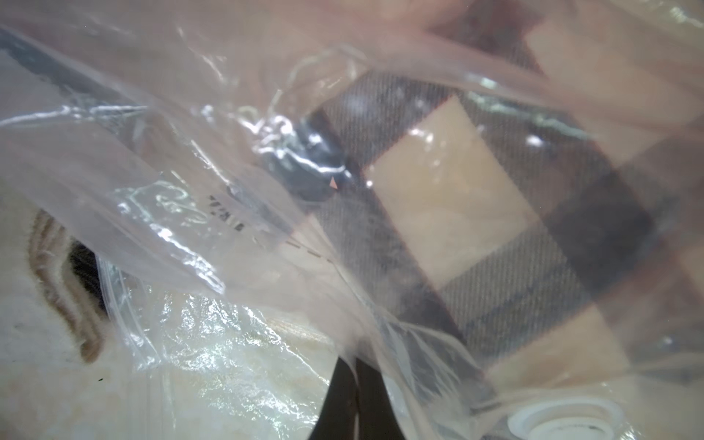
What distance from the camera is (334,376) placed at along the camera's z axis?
0.246 ft

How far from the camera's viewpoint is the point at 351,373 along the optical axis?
76 mm

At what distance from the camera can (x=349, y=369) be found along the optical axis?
77 mm
